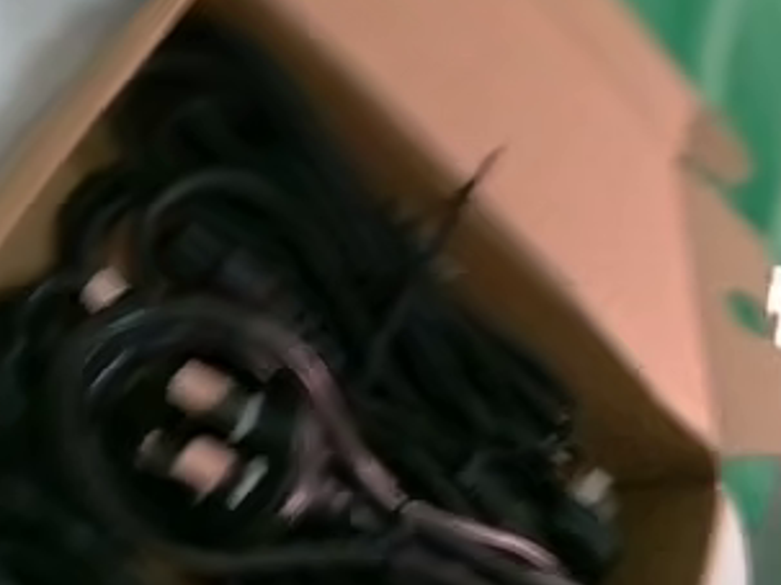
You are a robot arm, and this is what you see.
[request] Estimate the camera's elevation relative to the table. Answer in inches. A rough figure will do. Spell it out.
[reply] Ten inches
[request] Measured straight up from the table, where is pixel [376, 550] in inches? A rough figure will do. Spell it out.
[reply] Two inches
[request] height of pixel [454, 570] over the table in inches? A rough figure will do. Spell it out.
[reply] Two inches
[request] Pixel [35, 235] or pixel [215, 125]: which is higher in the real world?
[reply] Pixel [215, 125]
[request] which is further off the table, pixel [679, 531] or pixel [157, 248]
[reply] Pixel [679, 531]
